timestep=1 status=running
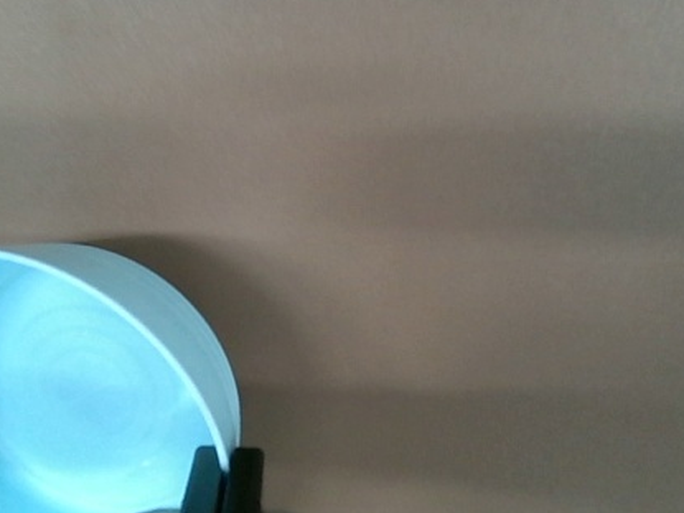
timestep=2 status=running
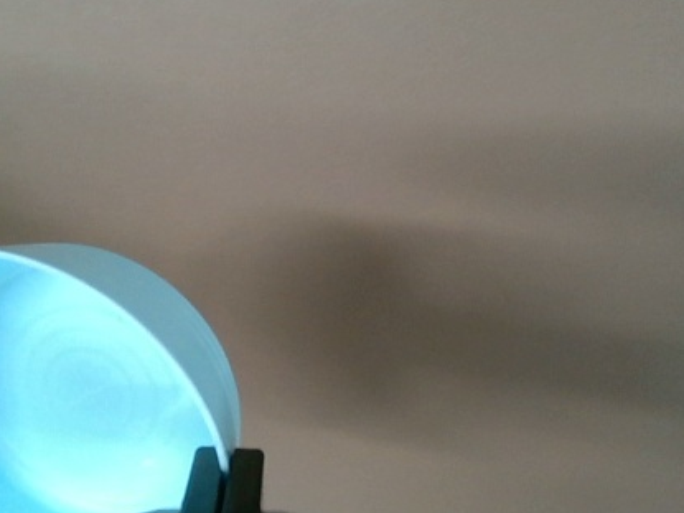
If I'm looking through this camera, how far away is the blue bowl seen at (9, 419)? 19.3 centimeters
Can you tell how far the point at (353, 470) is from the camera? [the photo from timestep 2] 37.2 centimeters
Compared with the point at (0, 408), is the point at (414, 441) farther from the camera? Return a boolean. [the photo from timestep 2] True
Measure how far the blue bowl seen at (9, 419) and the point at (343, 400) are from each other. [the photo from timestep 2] 19.8 centimeters
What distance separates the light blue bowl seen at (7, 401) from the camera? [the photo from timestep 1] 19.1 centimeters
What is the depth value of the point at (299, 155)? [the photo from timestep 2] 31.6 centimeters
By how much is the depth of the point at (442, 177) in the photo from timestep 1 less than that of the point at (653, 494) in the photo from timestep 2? 16.4 centimeters
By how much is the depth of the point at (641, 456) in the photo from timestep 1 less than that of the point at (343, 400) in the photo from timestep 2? 15.3 centimeters
